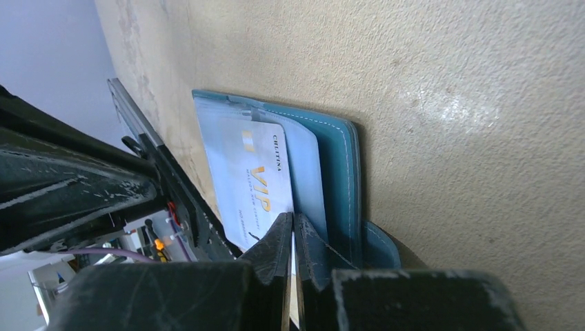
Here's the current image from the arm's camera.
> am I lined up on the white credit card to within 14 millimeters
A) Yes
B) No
B) No
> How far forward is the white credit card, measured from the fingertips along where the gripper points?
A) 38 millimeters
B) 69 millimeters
A) 38 millimeters
